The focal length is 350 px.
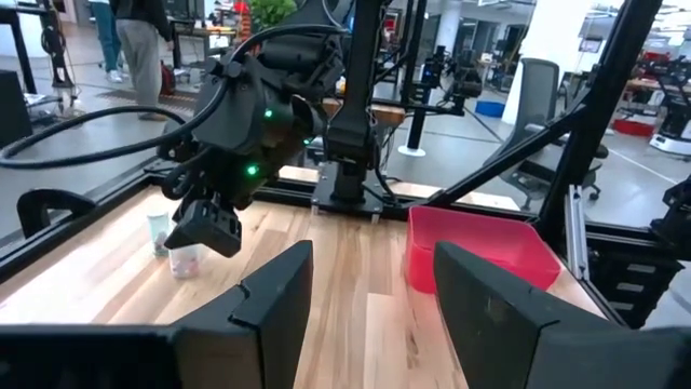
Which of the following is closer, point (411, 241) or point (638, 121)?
point (411, 241)

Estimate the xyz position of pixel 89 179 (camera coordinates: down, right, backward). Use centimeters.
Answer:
(-12.1, -181.0, -242.0)

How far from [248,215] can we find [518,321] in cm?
56.8

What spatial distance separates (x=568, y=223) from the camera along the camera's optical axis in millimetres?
586

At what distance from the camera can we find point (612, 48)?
50.0cm

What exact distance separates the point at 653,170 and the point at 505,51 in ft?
7.307

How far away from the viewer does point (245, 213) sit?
602mm

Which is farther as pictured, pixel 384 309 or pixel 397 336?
pixel 384 309

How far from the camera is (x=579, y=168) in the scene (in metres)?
0.577

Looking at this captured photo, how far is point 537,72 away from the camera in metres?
2.190

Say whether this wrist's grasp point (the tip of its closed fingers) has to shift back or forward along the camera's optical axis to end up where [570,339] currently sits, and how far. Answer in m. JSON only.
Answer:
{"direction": "back", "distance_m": 0.056}

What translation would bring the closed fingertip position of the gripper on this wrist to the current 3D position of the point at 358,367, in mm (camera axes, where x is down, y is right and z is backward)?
(153, 1, -241)

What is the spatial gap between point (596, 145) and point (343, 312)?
48.3 centimetres

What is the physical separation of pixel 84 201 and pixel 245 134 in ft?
1.239

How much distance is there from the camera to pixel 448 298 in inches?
3.72

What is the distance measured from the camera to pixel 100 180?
244.4cm

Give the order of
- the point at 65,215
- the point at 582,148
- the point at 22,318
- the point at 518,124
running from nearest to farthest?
the point at 22,318 → the point at 65,215 → the point at 582,148 → the point at 518,124

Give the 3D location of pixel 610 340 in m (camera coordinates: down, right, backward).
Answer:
(0.019, 0.035, -0.046)

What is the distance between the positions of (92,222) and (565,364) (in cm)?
62.3

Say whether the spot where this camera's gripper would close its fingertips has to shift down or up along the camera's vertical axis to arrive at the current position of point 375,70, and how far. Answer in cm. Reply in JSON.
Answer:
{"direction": "up", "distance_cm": 20.4}

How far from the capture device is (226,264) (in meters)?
0.472

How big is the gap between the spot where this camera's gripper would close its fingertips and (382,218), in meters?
0.533

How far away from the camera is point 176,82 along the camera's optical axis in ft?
15.975

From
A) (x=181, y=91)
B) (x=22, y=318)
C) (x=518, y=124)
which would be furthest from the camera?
(x=181, y=91)

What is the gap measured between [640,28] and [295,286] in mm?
637

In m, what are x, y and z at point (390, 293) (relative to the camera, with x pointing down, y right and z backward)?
(0.126, 0.055, -0.458)

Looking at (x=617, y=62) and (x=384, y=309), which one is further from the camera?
(x=617, y=62)
